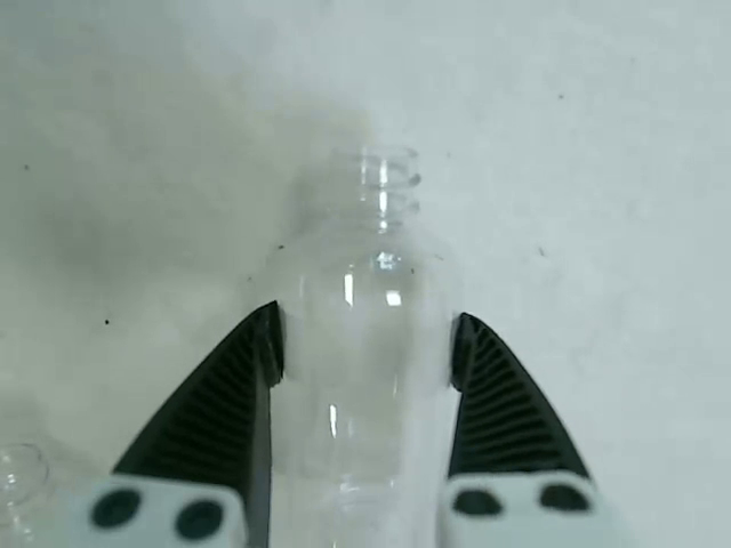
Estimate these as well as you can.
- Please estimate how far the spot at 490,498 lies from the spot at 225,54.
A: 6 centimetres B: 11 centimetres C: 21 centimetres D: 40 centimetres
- B
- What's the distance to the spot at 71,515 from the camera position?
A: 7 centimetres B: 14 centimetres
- A
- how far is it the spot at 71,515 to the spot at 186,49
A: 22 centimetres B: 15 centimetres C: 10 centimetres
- C
